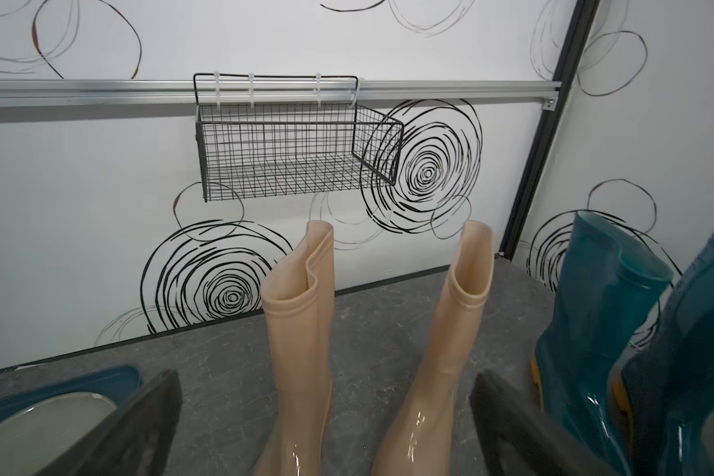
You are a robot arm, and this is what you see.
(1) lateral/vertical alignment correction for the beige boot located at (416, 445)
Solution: Right: 0.110 metres, down: 0.328 metres.
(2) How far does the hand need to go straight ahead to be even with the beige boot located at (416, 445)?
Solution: 0.149 metres.
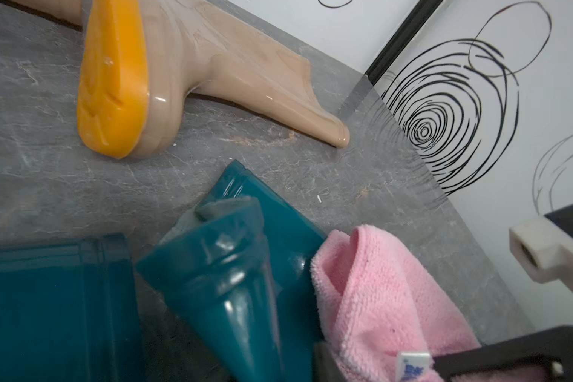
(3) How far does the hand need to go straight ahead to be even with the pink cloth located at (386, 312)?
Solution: 0.038 metres.
